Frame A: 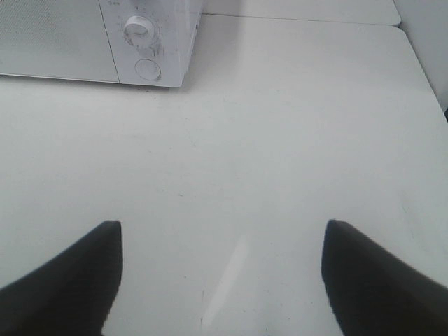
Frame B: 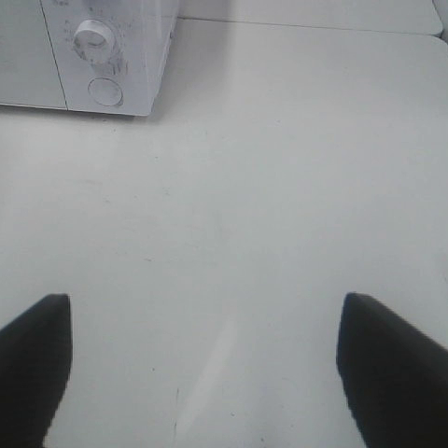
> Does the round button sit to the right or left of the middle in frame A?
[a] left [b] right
a
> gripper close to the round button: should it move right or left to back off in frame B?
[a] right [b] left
a
